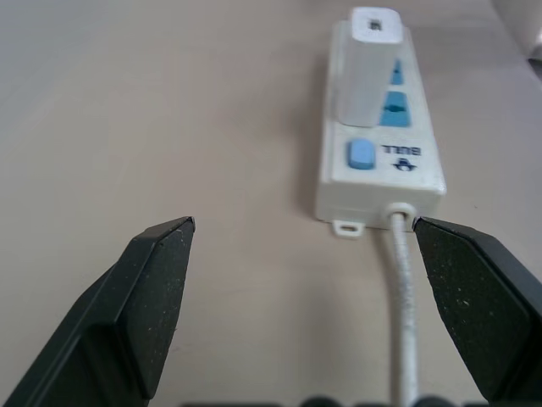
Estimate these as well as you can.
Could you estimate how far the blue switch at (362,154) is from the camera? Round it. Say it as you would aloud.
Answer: Sixteen centimetres
